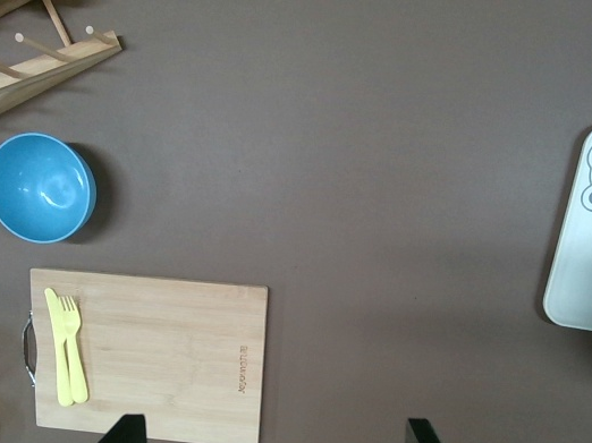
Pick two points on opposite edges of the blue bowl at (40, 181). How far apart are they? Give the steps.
True size ≈ 12.9 cm
Edge pixels: (3, 223), (74, 152)
Apparent size = √((74 − 3)² + (223 − 152)²) = 100 px
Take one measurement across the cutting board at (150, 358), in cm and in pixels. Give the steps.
True size ≈ 32.2 cm
Edge pixels: (37, 349), (262, 368)
Apparent size = √((262 − 37)² + (368 − 349)²) = 226 px
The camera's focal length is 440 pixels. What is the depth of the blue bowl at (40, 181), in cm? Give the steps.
Distance = focal length × true size / apparent size = 440 × 12.9 / 100 = 56.8 cm
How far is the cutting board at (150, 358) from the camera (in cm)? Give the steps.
Distance = focal length × true size / apparent size = 440 × 32.2 / 226 = 62.7 cm
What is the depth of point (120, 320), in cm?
60.6
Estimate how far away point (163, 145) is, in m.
0.57
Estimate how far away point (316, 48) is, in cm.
54.6
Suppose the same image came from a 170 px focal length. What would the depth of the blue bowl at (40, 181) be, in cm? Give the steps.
Distance = focal length × true size / apparent size = 170 × 12.9 / 100 = 21.9 cm
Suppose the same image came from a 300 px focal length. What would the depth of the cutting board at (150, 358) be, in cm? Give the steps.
Distance = focal length × true size / apparent size = 300 × 32.2 / 226 = 42.7 cm
